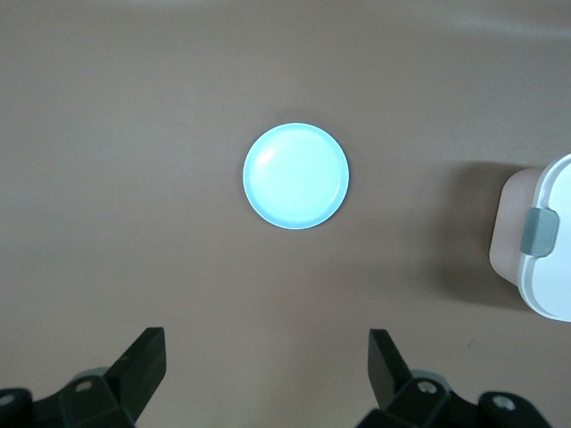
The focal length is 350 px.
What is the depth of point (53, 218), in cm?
65.5
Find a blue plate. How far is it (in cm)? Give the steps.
Pixel: (297, 176)
Endpoints: (243, 176), (349, 176)
Size in the image = 349 − 243 = 106 px
Physical size ≈ 18.7 cm
Depth = focal length × physical size ÷ size in the image = 350 × 18.7 ÷ 106 = 61.7 cm
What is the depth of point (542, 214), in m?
0.46
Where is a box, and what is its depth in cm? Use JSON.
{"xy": [546, 250], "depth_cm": 46.5}
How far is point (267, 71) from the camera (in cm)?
60.6
